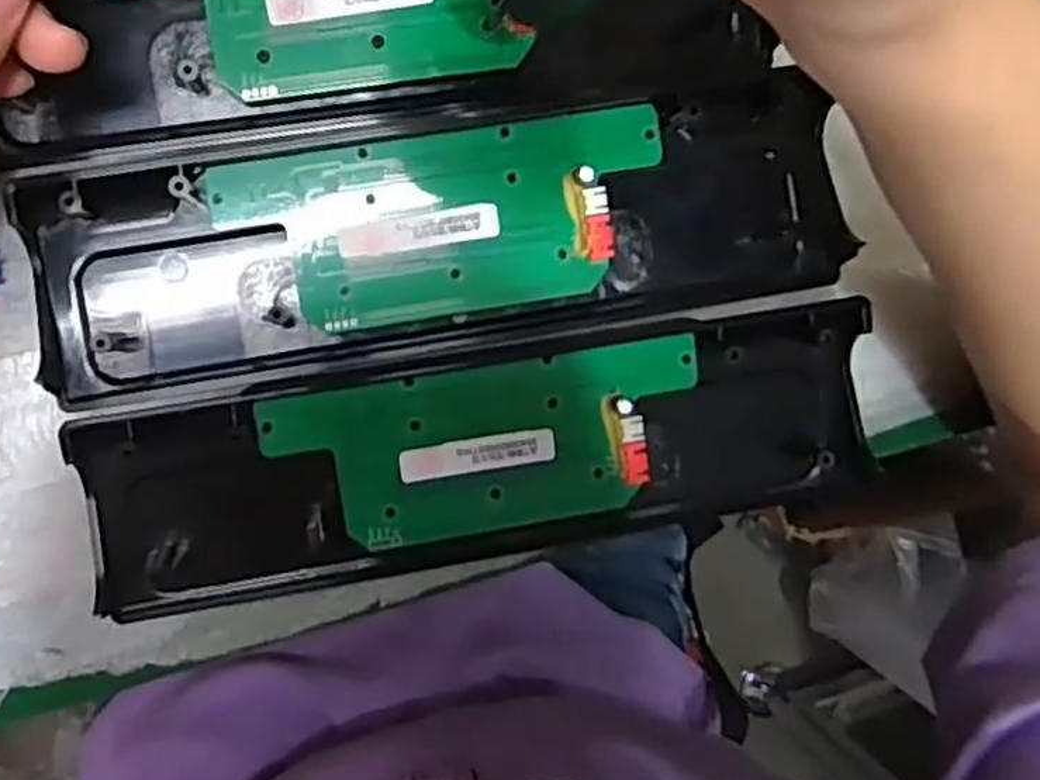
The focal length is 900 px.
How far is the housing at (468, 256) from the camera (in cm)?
27.7
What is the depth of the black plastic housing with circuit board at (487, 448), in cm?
28.1
